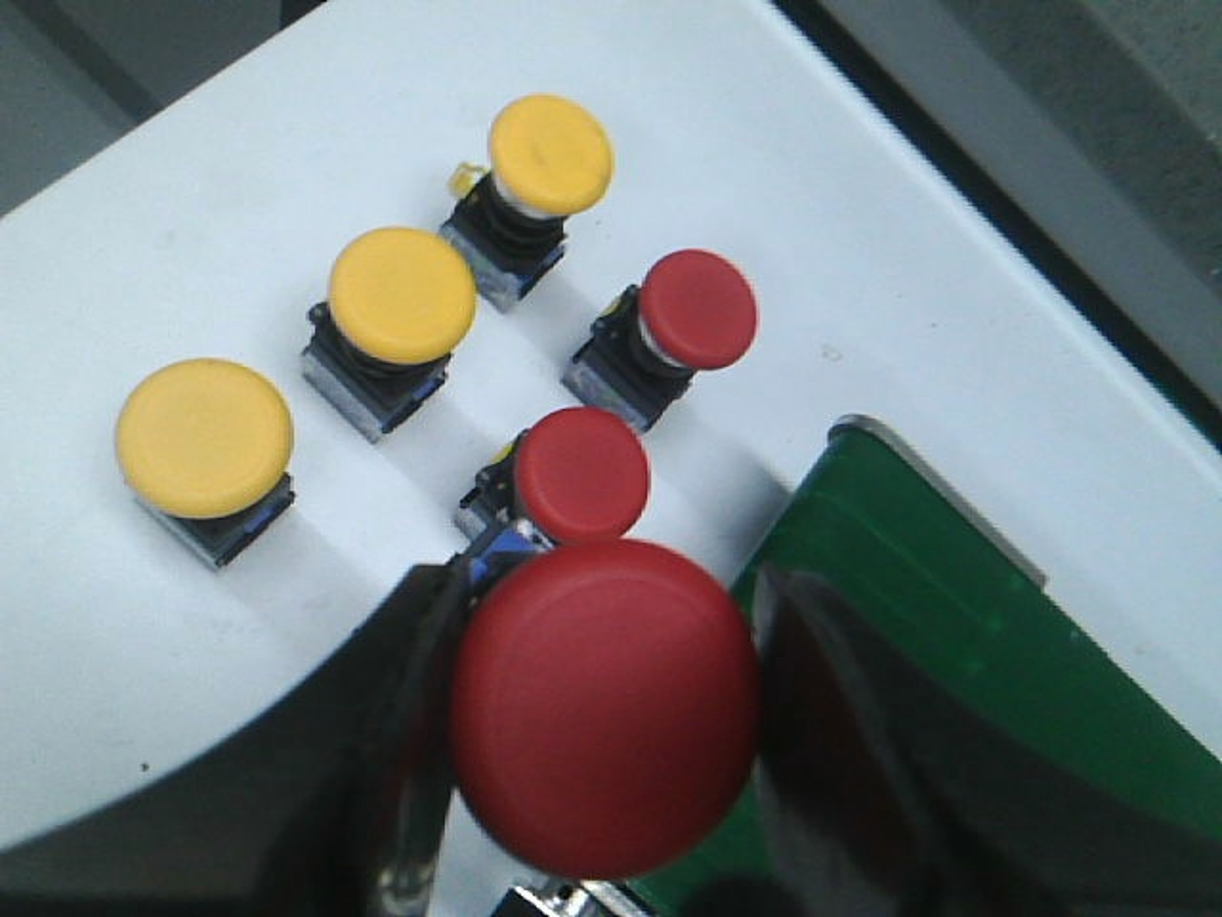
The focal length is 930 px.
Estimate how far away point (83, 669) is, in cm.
26.0
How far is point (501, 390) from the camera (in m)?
0.328
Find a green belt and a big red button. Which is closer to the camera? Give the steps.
Green belt: pixel (955, 631), depth ≈ 28.2 cm
Big red button: pixel (604, 703), depth ≈ 10.5 cm
Compare the depths: 10.5 < 28.2
Closer: big red button
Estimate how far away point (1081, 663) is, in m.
0.294
